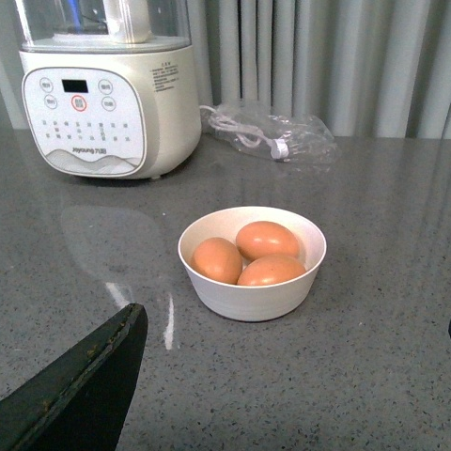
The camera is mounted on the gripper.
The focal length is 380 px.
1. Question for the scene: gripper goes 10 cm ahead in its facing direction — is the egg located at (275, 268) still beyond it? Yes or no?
Yes.
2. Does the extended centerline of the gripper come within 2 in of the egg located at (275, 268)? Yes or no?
No.
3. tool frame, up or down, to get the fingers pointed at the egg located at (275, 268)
Down.
